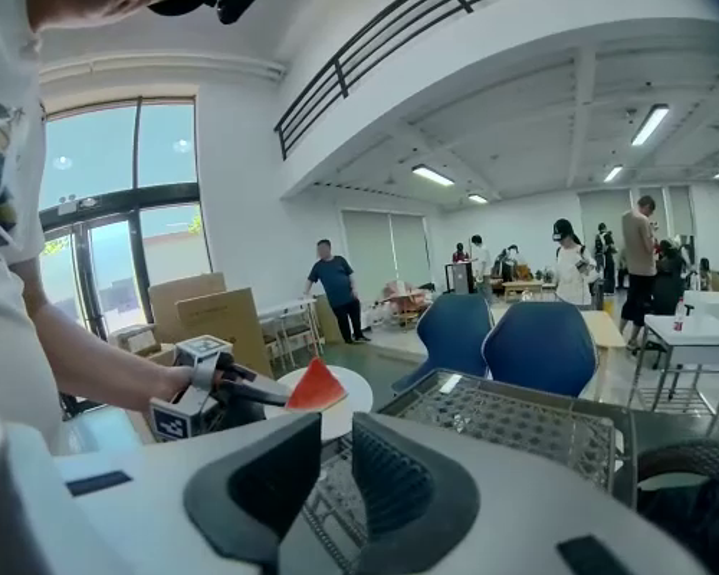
- watermelon pixel: (317, 385)
- table position in the image: (511, 417)
- the point at (452, 357) depth value (centimetres): 108
